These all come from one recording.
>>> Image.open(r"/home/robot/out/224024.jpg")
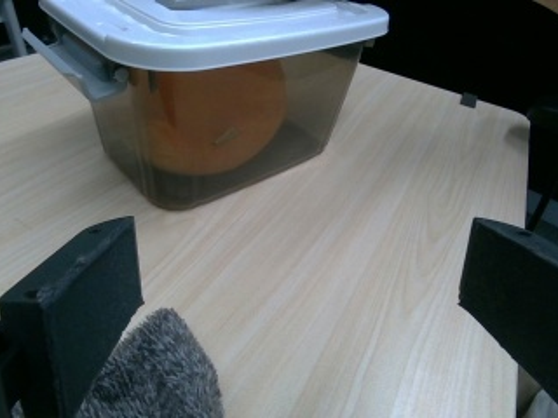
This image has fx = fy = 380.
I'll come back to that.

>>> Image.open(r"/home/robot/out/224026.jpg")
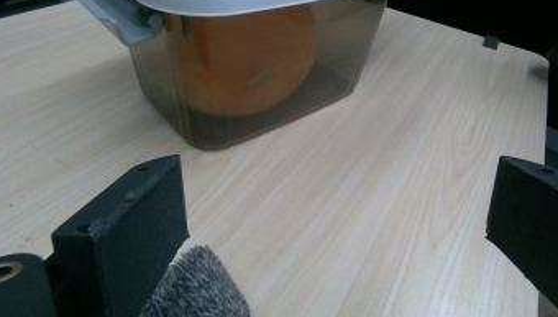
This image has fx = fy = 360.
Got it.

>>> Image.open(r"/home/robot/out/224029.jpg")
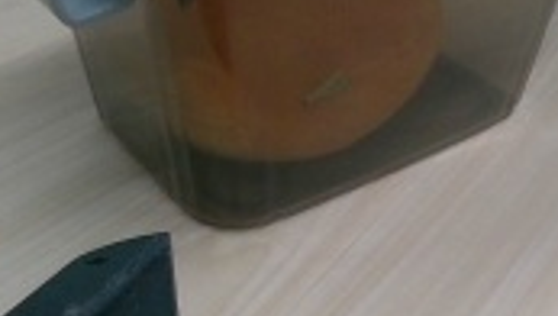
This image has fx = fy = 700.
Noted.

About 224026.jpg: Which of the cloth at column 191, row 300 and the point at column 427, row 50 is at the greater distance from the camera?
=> point at column 427, row 50
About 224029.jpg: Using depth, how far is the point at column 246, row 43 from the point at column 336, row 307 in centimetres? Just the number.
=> 10.1
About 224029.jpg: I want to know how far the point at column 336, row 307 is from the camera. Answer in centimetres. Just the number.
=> 26.3
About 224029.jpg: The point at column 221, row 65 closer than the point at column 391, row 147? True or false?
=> true
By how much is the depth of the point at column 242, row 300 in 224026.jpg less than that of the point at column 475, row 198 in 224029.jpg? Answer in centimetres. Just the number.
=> 12.6
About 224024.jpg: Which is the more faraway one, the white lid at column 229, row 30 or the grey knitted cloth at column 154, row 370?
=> white lid
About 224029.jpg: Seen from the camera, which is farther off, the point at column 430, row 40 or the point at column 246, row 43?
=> point at column 430, row 40
